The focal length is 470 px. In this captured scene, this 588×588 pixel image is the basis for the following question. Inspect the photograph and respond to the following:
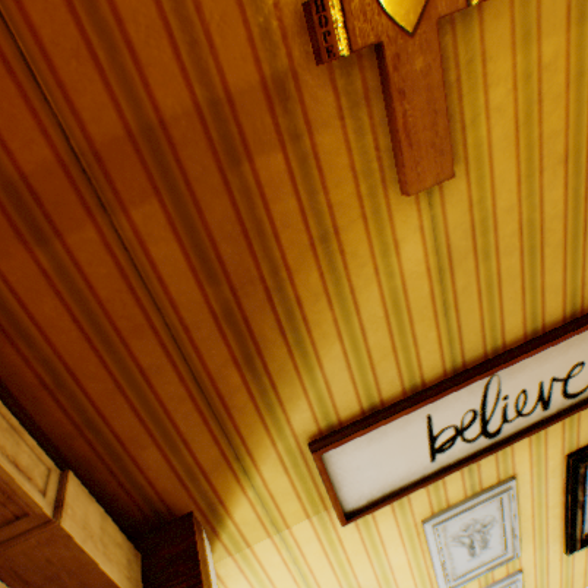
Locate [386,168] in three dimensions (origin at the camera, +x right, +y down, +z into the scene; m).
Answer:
(0.24, -0.32, 1.30)

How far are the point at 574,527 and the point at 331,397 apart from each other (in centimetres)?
168

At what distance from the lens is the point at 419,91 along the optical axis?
3.97ft

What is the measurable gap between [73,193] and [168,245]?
0.23 meters

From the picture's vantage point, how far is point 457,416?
5.50 ft

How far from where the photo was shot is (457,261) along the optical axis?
147cm

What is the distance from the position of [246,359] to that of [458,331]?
0.72m

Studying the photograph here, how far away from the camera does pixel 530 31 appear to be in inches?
50.7

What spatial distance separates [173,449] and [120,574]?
0.37 meters

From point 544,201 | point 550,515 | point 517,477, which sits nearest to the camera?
point 544,201

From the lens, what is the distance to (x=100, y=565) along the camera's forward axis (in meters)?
1.13

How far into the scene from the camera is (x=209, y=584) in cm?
131

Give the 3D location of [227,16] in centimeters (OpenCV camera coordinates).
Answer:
(-14, -57, 107)

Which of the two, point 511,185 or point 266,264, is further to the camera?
point 511,185

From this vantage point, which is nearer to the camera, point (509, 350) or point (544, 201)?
point (544, 201)

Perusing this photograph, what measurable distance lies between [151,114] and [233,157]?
199mm

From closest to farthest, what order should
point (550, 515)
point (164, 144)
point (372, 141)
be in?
point (164, 144) → point (372, 141) → point (550, 515)

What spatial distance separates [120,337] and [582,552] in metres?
2.68

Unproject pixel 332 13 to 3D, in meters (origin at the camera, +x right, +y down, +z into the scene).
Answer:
(0.08, -0.59, 1.09)

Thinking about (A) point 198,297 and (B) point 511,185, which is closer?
(A) point 198,297

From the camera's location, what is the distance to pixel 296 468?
62.2 inches

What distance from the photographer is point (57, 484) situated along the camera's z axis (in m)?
1.15

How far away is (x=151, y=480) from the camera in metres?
1.42
